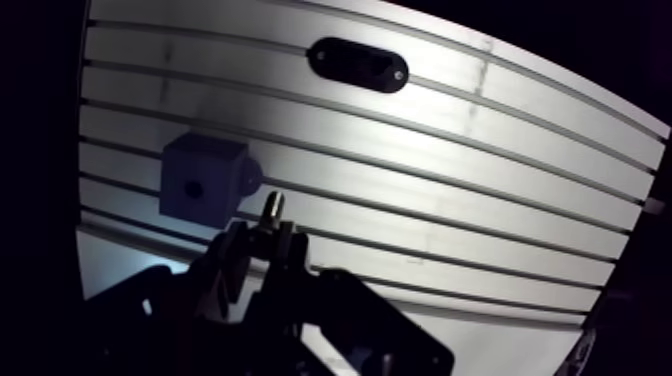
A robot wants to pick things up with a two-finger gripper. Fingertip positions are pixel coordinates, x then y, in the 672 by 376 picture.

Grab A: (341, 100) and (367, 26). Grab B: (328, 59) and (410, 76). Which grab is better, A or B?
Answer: A

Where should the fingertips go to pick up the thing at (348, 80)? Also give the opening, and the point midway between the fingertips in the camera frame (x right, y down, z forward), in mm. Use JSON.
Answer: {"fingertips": [[349, 95], [366, 33]], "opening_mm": 70, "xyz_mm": [27, -140, 382]}

